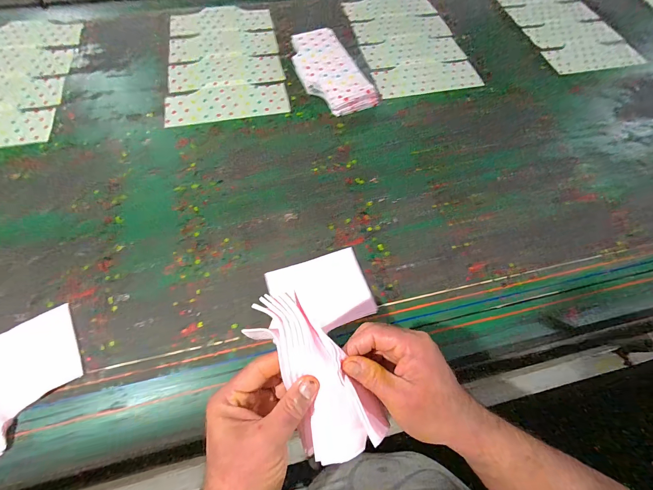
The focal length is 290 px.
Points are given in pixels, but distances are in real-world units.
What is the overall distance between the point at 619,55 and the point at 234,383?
4.712 feet

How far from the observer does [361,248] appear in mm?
552

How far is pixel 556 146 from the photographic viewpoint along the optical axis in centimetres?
72.6

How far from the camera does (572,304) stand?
1.714ft

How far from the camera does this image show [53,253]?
52.2cm

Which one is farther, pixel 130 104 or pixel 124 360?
pixel 130 104

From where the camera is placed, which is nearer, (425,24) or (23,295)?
(23,295)

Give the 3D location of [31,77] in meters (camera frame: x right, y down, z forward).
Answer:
(-0.746, -0.424, 0.746)

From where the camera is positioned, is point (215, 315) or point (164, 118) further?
point (164, 118)

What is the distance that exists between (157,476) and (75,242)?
410mm

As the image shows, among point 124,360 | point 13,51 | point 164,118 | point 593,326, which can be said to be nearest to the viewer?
point 124,360

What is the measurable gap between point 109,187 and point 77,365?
0.336 metres

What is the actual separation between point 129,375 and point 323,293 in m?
0.318

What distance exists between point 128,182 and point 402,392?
634mm

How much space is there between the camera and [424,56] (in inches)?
33.85

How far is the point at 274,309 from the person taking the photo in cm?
27.9

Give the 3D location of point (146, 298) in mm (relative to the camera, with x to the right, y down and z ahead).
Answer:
(-303, 90, 495)

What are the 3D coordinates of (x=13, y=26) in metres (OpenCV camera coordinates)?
(-0.920, -0.641, 0.866)

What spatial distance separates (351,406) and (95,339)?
42.8cm

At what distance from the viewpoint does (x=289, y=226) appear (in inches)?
22.51

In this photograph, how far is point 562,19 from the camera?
99.8cm

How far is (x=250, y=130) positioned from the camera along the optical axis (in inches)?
26.78

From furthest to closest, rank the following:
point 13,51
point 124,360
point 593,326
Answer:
1. point 13,51
2. point 593,326
3. point 124,360
